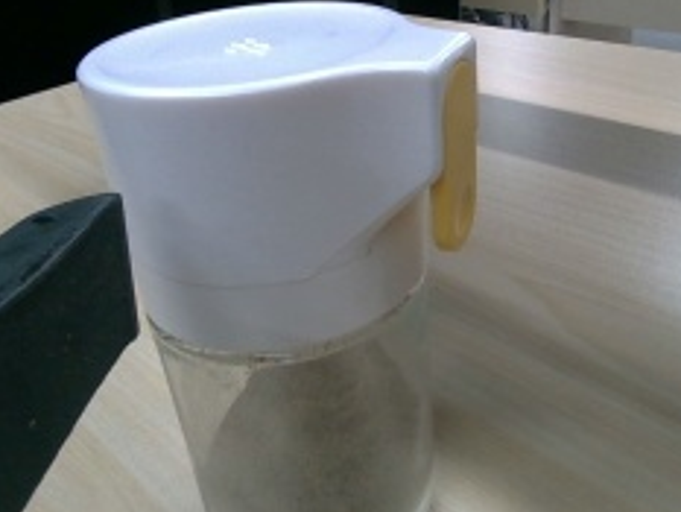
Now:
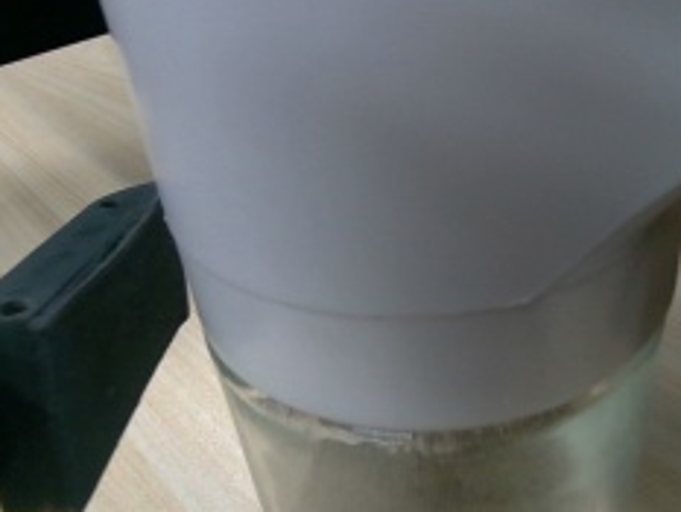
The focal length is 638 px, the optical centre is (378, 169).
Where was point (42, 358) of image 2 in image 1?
on the gripper
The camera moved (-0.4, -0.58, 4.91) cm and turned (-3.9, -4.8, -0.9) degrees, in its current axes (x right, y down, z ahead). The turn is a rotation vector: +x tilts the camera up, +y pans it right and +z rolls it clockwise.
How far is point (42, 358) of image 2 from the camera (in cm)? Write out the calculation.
In image 1: it moves with the camera, so can't triangulate
Depth ≈ 6.4 cm
